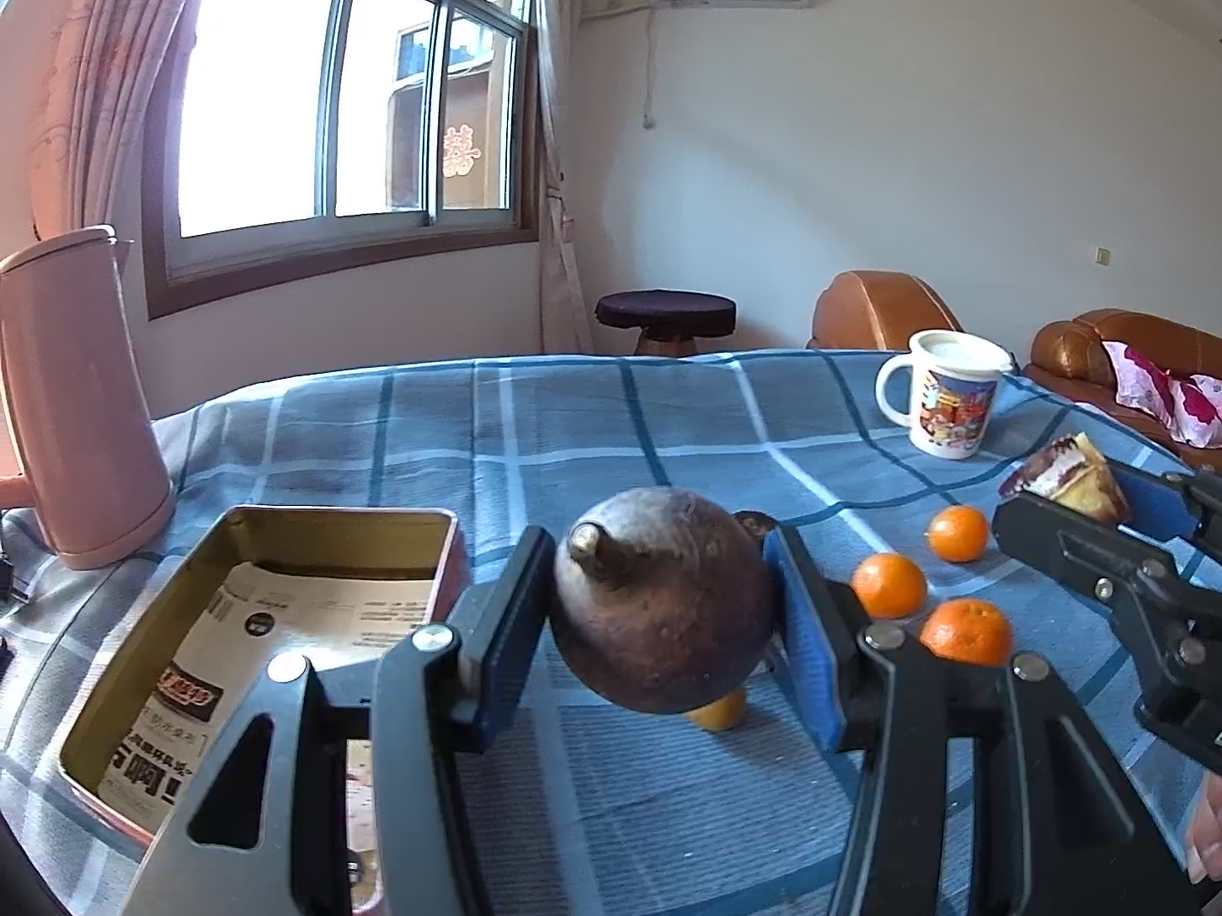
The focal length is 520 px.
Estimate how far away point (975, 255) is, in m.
2.12
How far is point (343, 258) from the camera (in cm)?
120.0
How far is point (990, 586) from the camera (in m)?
0.25
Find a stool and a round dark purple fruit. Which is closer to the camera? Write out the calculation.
Stool: at (666, 319), depth: about 207.1 cm
Round dark purple fruit: at (662, 588), depth: about 8.9 cm
Comparison: 8.9 < 207.1
Answer: round dark purple fruit
